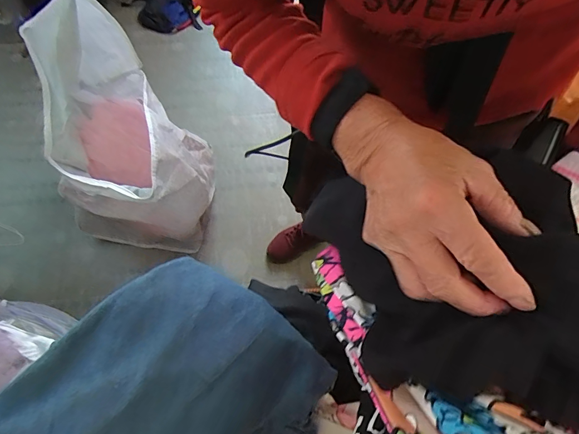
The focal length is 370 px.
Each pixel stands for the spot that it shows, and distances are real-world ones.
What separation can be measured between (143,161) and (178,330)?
0.902 m

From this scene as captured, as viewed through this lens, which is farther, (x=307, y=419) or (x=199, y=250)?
(x=199, y=250)

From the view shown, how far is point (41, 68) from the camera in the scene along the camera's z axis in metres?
0.902

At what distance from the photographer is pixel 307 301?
633 millimetres

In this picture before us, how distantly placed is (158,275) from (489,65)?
360 millimetres

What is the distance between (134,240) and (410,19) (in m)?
0.981

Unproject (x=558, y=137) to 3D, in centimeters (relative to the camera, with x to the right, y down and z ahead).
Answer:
(22.7, -6.6, 34.4)

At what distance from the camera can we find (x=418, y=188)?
227 mm

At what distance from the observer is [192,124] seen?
135.0cm

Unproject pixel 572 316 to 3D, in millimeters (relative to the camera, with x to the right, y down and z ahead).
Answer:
(154, 55, 215)

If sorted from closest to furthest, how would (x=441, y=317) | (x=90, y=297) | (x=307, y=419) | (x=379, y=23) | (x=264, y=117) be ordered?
(x=441, y=317), (x=379, y=23), (x=307, y=419), (x=90, y=297), (x=264, y=117)

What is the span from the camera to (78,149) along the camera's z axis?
0.941m

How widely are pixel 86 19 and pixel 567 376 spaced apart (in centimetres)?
113.6

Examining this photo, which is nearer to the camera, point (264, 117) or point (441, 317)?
point (441, 317)

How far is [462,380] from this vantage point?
215mm

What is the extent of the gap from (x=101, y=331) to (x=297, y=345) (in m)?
0.197

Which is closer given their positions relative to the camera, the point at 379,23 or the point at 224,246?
the point at 379,23

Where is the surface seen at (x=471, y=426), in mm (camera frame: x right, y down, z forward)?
(103, 120, 214)

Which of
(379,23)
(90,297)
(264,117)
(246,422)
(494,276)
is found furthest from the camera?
(264,117)

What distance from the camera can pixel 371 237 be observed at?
257 millimetres

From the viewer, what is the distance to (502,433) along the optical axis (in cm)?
21.4

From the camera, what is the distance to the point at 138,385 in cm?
30.2

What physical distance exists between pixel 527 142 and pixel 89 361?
431 mm
